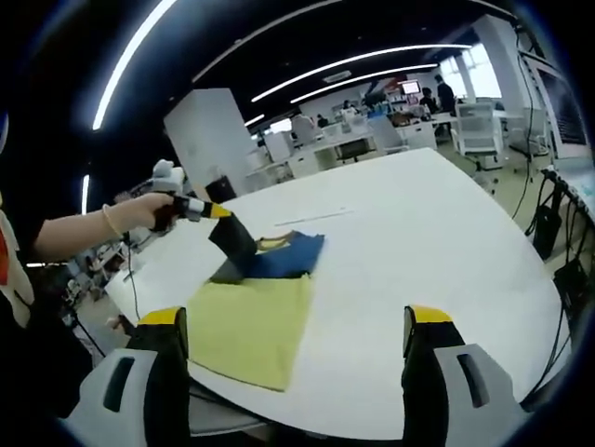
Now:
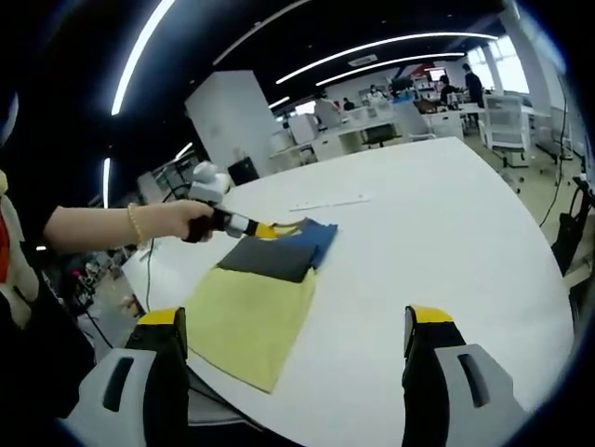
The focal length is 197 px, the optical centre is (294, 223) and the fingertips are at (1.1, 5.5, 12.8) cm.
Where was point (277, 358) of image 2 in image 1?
[286, 358]
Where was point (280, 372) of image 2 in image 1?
[291, 371]
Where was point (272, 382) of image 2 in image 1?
[285, 380]
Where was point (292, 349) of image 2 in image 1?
[298, 349]
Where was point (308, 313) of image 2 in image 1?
[308, 315]
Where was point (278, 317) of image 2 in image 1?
[279, 321]
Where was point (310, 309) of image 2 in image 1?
[310, 311]
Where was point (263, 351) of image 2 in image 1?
[269, 354]
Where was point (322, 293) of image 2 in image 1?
[319, 296]
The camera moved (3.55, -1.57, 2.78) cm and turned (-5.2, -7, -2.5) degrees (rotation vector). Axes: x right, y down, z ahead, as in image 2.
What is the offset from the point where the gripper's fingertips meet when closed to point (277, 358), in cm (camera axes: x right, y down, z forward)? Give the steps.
In image 1: (286, 358)
Lens distortion: large, but it has little effect on this depth
Without the rotation = (286, 358) rotated by (5.2, 7, 2.5) degrees = (305, 333)
Parallax in x = 305 - 277 = 28 px
Pixels from centre = 305 - 294 = 11 px
Depth = (focal length · move right - pixels from centre · move ahead) / parallax = (197 · 3.55 - 11 · 2.78) / 28 = (699.35 - 30.58) / 28 = 668.77 / 28 = 23.9 cm
Right of the camera ≈ -2.5 cm
Down from the camera ≈ 19.6 cm
From the fingertips = (right, down, depth) - fingertips = (-2.5, 19.6, 23.9) - (1.1, 5.5, 12.8) = (-3.6, 14.1, 11.1) cm
Between the fingers? no
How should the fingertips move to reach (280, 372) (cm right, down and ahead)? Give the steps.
In image 1: (291, 371)
Lens distortion: large, but it has little effect on this depth
Without the rotation = (291, 371) rotated by (5.2, 7, 2.5) degrees = (309, 345)
Parallax in x = 309 - 280 = 29 px
Pixels from centre = 309 - 294 = 15 px
Depth = (focal length · move right - pixels from centre · move ahead) / parallax = (197 · 3.55 - 15 · 2.78) / 29 = (699.35 - 41.7) / 29 = 657.65 / 29 = 22.7 cm
Right of the camera ≈ -2.0 cm
Down from the camera ≈ 21.6 cm
From the fingertips = (right, down, depth) - fingertips = (-2.0, 21.6, 22.7) - (1.1, 5.5, 12.8) = (-3.1, 16.1, 9.9) cm
Between the fingers? no
